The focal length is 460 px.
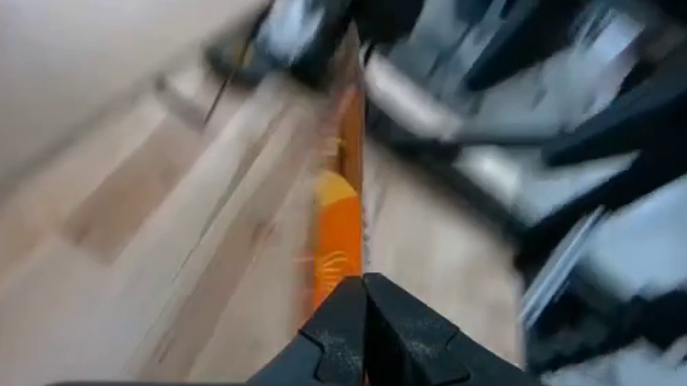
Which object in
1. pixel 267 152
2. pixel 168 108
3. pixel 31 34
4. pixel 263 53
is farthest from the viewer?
pixel 263 53

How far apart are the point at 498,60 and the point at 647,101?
0.287 feet

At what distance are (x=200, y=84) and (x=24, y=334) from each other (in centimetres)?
28.7

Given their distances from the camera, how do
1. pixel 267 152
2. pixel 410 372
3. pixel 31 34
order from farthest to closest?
1. pixel 267 152
2. pixel 31 34
3. pixel 410 372

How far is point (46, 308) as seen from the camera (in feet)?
0.892

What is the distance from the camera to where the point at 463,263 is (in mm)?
547

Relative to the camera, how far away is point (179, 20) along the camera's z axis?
267mm

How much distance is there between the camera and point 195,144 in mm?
416

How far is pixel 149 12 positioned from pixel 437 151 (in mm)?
425

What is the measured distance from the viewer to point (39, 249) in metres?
0.289

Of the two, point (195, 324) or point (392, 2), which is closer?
point (195, 324)

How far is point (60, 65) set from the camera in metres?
0.203

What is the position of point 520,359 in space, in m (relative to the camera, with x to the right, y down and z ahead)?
(0.193, 0.183, 0.506)

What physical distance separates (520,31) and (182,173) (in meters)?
0.277

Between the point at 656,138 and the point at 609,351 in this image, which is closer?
the point at 656,138

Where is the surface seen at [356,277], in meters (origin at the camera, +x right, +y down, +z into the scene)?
(0.003, 0.019, 0.102)

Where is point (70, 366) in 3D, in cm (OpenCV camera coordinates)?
(-16.5, 10.5, 26.2)

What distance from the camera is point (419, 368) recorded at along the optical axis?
2.49 inches

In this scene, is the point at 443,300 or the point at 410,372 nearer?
the point at 410,372

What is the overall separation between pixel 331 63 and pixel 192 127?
211 millimetres

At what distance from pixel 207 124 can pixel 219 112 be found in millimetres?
23

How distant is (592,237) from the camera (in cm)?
60.1

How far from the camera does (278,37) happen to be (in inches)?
21.68
